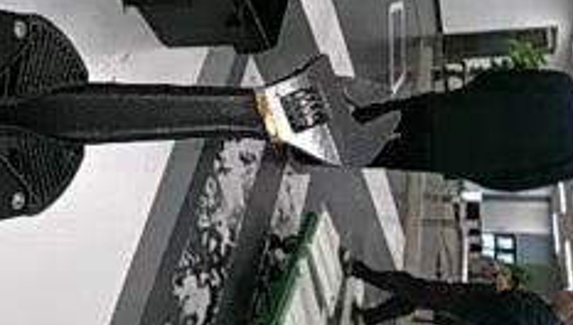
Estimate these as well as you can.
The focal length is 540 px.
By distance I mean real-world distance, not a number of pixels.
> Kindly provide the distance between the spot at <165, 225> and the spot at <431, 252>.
676 cm.
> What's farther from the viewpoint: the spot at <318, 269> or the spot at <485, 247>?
The spot at <485, 247>.
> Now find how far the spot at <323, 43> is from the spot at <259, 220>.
171 cm.
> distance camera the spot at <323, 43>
397 cm.
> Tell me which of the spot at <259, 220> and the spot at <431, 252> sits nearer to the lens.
The spot at <259, 220>.
